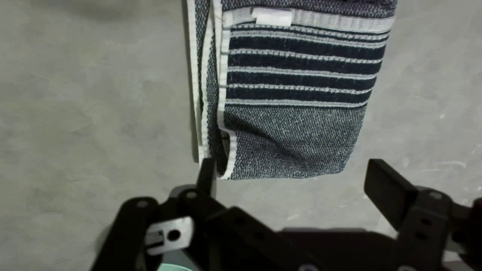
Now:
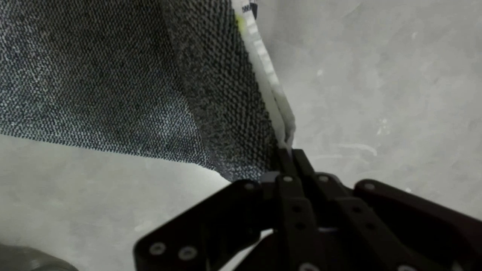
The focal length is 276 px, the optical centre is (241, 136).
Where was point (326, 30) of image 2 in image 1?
[456, 87]
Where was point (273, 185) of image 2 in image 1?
on the gripper
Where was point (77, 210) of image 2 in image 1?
[254, 210]
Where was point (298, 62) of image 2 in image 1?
[427, 111]
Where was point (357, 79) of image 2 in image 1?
[468, 119]
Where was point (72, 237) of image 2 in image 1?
hidden
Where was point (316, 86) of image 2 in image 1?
[435, 126]
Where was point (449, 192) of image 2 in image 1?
out of view
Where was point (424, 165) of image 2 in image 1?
out of view
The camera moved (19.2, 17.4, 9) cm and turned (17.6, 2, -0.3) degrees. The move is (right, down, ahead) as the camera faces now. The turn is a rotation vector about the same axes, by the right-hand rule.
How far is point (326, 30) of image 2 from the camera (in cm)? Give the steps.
In image 1: (456, 87)
Lens distortion: small
Corrected for the turn = (456, 87) rotated by (-17.6, -2, 0.3) degrees = (440, 174)
Disparity in y = 174 - 30 = 144 px
Pixels from centre = 174 - 136 = 38 px
Depth = (focal length × move down - pixels from centre × move ahead) / disparity = (276 × 17.4 - 38 × 9) / 144 = (4802.4 - 342) / 144 = 4460.4 / 144 = 31.0 cm
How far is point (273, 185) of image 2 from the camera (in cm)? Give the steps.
In image 1: it moves with the camera, so can't triangulate
Depth by eye ≈ 12.6 cm
